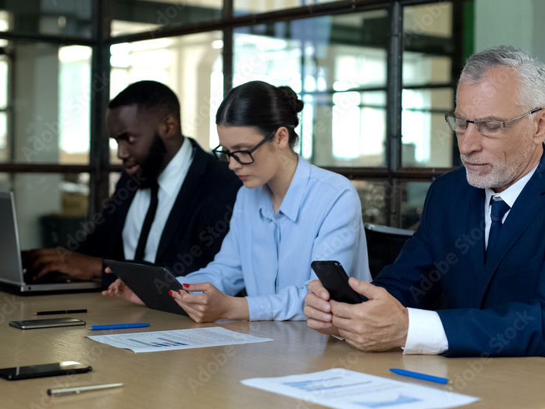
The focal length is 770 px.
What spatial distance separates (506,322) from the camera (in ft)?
5.22

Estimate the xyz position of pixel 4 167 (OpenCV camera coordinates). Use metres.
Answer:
(-1.78, -0.25, 5.08)

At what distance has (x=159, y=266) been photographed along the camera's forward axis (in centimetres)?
198

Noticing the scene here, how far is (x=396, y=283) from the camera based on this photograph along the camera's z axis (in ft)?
6.85

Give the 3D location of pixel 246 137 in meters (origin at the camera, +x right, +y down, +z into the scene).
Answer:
(-0.08, -0.21, 2.39)

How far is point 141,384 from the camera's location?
4.33 feet

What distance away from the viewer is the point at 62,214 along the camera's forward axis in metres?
5.32

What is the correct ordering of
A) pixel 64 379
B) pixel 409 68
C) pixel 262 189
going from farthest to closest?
1. pixel 409 68
2. pixel 262 189
3. pixel 64 379

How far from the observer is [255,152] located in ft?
7.78

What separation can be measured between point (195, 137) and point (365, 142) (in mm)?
1397

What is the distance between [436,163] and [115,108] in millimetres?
1479

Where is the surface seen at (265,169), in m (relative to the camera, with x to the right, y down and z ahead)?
(-0.02, -0.11, 2.40)

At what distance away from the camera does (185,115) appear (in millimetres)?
4949

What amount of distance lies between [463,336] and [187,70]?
365cm

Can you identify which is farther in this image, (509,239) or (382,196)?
(382,196)

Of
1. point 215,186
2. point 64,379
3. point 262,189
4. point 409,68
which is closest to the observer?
point 64,379

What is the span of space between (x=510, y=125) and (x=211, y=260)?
1414mm

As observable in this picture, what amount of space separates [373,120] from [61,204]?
2.51 meters

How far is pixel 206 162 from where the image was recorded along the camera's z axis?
312 centimetres

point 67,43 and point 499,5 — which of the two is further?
point 67,43

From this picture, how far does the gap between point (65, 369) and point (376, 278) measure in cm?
100

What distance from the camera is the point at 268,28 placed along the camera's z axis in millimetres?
4335

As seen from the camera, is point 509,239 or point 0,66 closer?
point 509,239
